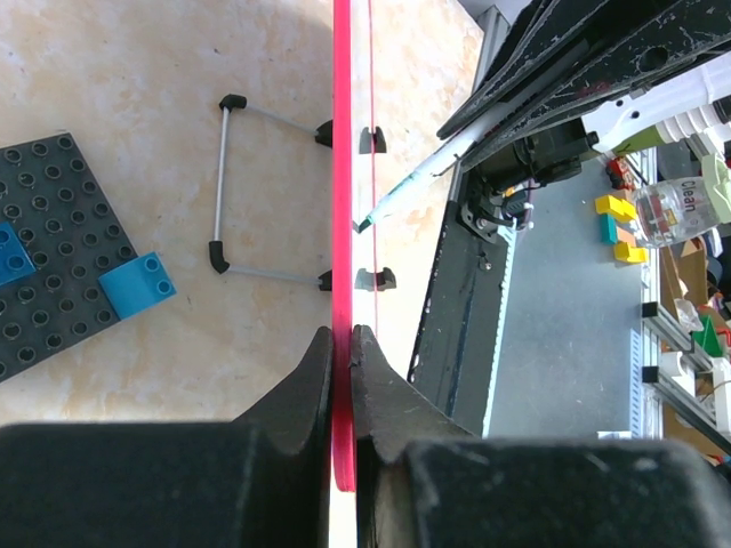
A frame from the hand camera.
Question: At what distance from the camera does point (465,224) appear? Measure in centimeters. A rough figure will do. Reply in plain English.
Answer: Looking through the camera, point (465,224) is about 60 centimeters away.

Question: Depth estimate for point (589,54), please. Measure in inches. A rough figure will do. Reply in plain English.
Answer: The z-distance from the camera to point (589,54) is 7 inches.

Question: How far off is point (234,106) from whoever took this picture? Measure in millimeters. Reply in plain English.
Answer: Seen from the camera, point (234,106) lies at a depth of 417 millimeters.

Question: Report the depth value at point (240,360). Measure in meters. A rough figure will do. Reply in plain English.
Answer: The depth of point (240,360) is 0.38 meters.

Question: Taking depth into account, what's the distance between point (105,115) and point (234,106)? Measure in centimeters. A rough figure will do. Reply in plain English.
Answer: Measured point to point, point (105,115) and point (234,106) are 11 centimeters apart.

